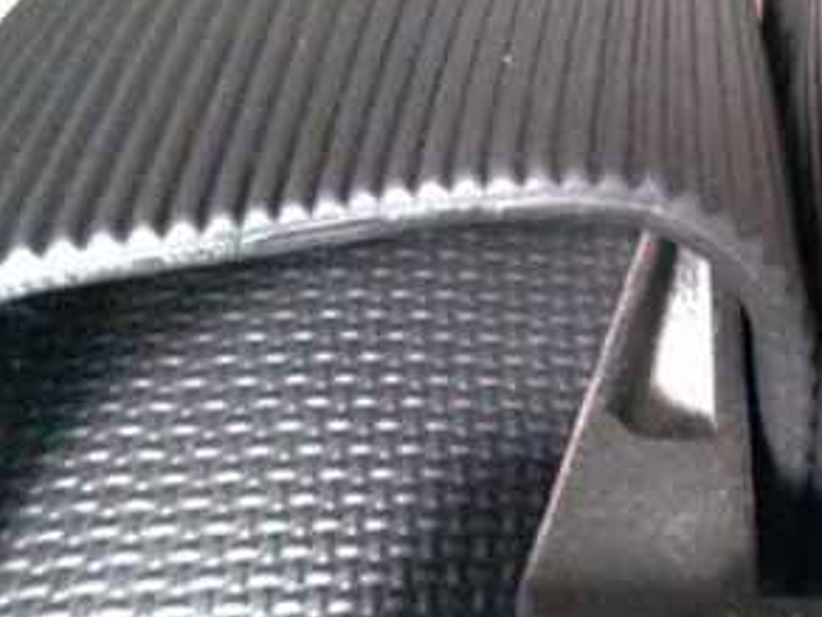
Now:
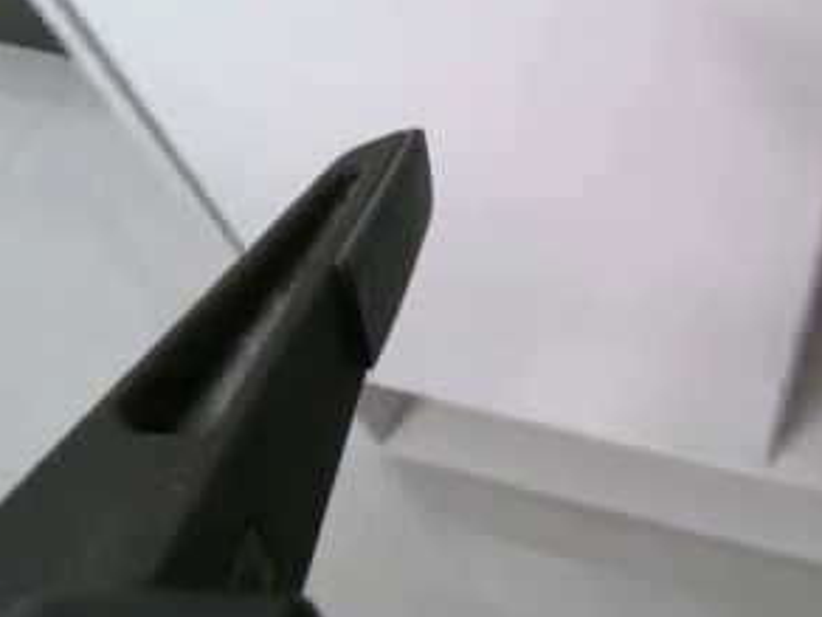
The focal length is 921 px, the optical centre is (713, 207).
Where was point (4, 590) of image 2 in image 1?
on the gripper
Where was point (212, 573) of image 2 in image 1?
on the gripper
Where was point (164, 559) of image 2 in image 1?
on the gripper
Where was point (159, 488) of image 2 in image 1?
on the gripper
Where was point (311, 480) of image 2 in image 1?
on the gripper
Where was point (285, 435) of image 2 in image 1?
on the gripper
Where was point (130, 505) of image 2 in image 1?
on the gripper
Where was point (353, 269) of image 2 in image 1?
on the gripper
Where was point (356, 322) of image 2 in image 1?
on the gripper
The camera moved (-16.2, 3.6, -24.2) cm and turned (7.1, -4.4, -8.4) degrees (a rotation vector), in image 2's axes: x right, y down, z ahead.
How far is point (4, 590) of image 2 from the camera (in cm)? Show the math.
In image 1: it moves with the camera, so can't triangulate
Depth ~ 6.2 cm
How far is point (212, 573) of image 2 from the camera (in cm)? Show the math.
In image 1: it moves with the camera, so can't triangulate
Depth ~ 7.0 cm
